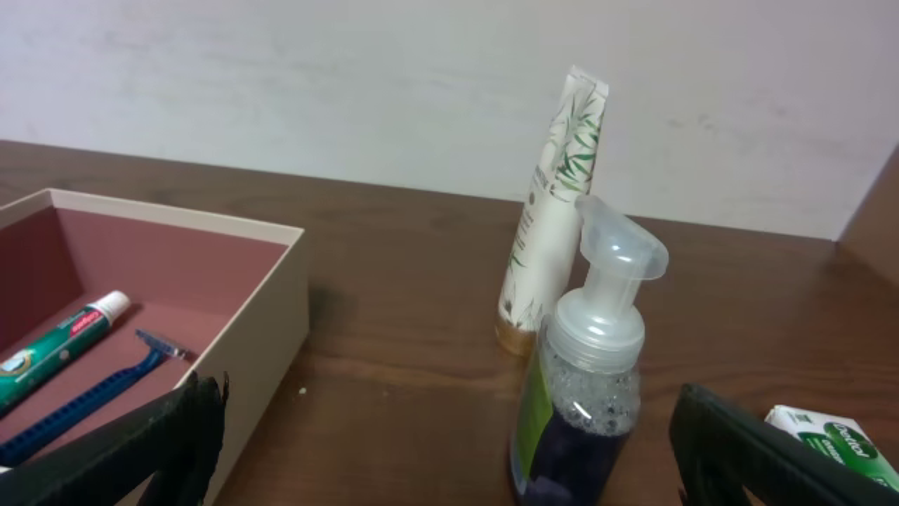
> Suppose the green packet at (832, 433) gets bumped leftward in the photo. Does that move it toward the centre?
Yes.
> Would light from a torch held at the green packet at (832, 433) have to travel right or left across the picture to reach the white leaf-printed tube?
Left.
